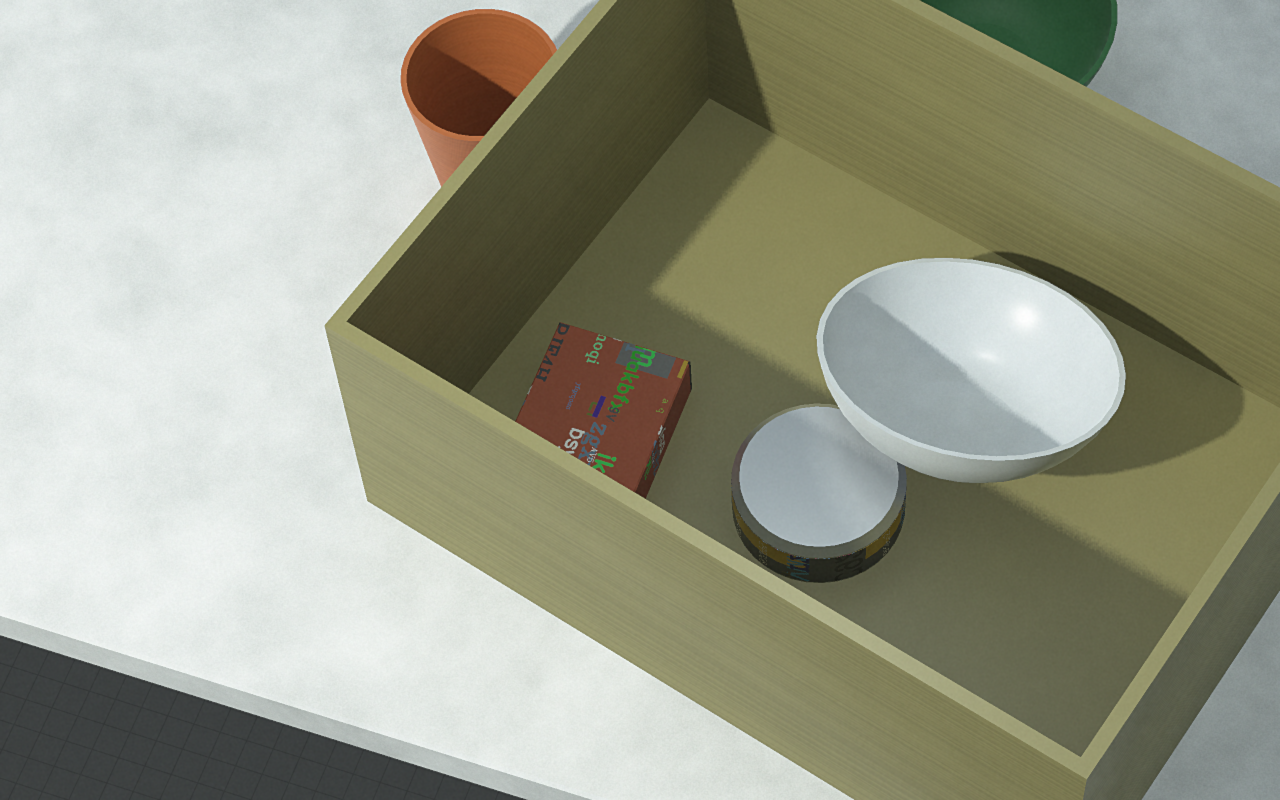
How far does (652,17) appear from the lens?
1.618 metres

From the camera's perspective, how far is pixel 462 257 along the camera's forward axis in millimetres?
1564

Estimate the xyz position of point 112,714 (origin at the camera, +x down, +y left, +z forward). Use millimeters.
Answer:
(227, 381, 2370)

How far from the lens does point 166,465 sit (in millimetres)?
1649

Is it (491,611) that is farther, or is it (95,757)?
(95,757)

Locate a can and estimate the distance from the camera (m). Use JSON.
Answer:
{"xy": [816, 496], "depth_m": 1.581}

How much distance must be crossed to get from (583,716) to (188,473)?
0.794 feet

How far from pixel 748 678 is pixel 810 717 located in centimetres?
3.4

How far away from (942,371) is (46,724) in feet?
3.173

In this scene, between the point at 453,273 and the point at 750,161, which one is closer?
the point at 453,273

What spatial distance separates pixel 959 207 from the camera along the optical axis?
167.3 centimetres

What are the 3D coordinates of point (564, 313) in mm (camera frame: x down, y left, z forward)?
(-44, 39, 1679)

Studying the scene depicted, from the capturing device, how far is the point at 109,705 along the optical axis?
237.4 centimetres

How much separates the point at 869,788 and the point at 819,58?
0.372 m

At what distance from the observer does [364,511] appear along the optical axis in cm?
163.1

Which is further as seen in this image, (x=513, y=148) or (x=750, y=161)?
(x=750, y=161)

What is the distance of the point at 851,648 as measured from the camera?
140.5 centimetres

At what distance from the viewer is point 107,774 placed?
7.700 ft

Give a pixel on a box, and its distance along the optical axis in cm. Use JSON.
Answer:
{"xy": [608, 403], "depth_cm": 161.9}
